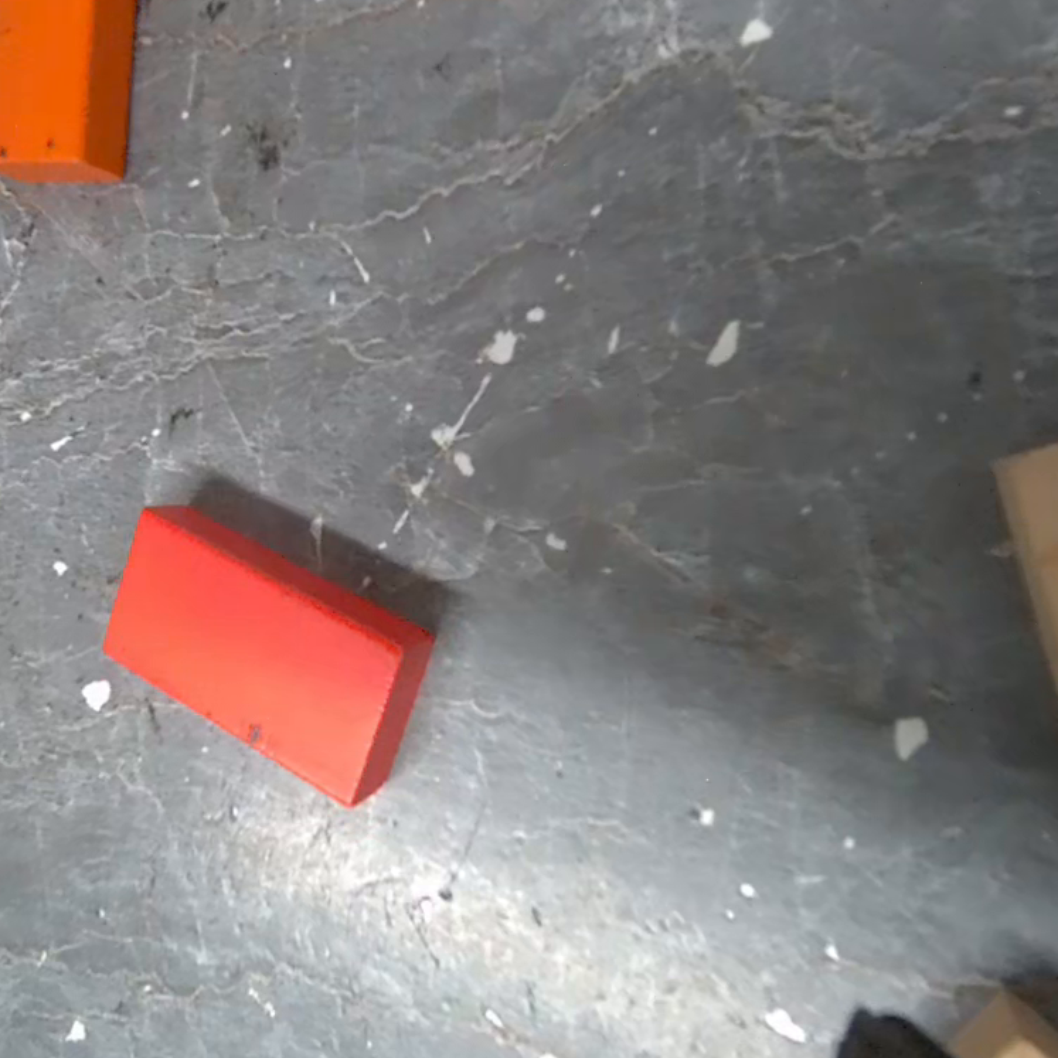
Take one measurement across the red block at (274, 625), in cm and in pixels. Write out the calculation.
Actual size ≈ 3.2 cm
Endpoints: (221, 729), (304, 569)
Size in pixels = √((304 − 221)² + (729 − 569)²) = 180 px
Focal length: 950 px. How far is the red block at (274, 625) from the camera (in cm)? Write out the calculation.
Distance = focal length × actual size / size in pixels = 950 × 3.2 / 180 = 16.9 cm
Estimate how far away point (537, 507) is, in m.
0.166
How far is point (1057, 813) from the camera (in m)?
0.135
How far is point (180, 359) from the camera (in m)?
0.198
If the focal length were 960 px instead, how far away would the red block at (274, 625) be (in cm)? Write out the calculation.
Distance = focal length × actual size / size in pixels = 960 × 3.2 / 180 = 17.1 cm
